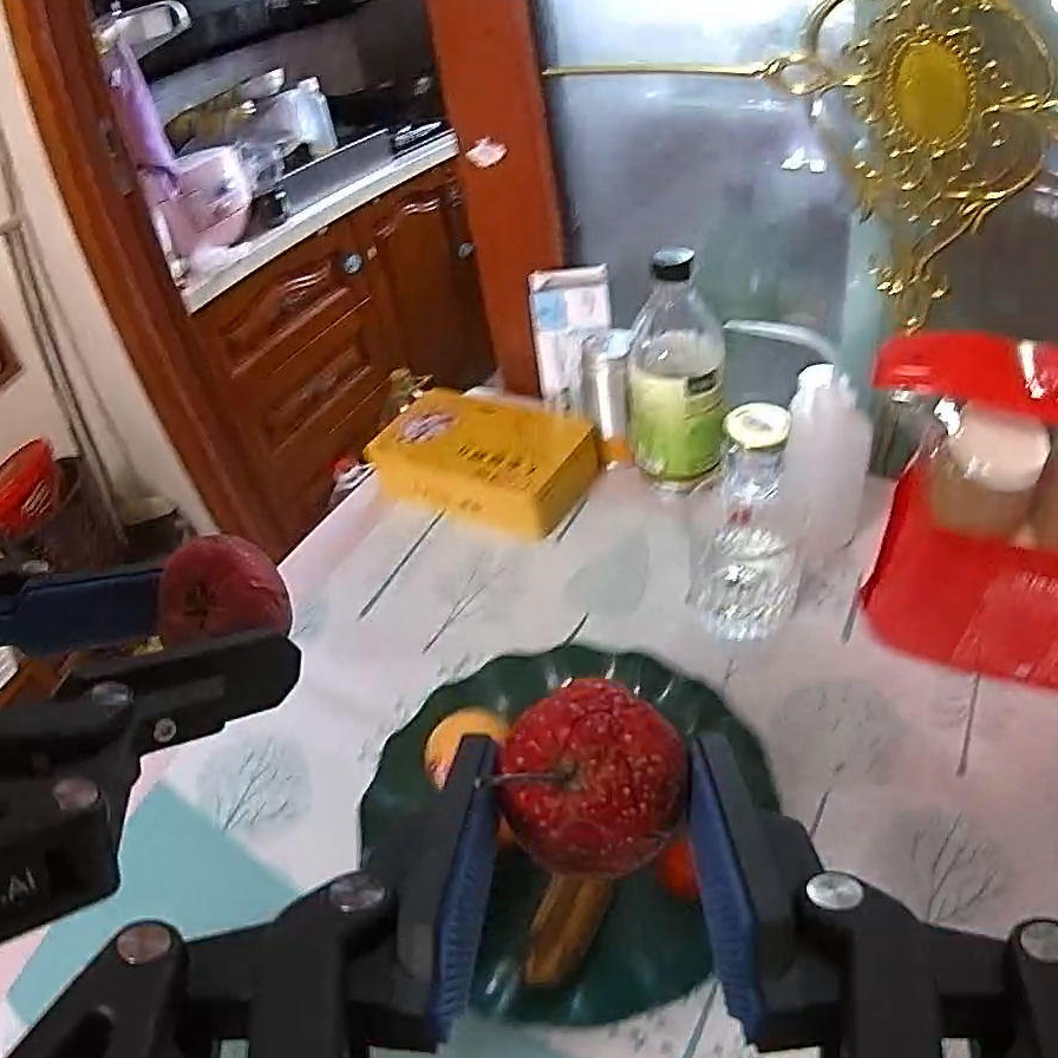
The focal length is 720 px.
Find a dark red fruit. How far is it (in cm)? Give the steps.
Pixel: (612, 757)
Opposite edges: (587, 874), (598, 679)
Apparent size = √((598 - 587)² + (874 - 679)²) = 195 px
Physical size ≈ 3.2 cm
Distance from the camera = focal length · physical size / apparent size = 720 · 3.2 / 195 = 11.8 cm
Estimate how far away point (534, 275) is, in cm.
60.4
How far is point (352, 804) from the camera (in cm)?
42.9
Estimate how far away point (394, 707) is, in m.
0.478
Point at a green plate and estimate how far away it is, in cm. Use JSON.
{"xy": [645, 960], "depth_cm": 33.9}
